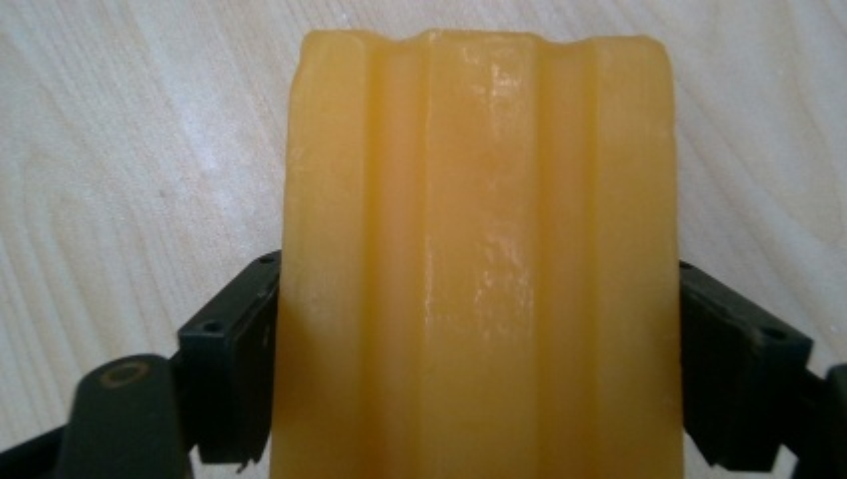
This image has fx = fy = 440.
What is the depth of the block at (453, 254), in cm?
7.7
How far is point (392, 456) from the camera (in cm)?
7.2
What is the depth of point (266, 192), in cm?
10.9
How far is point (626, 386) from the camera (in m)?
0.073
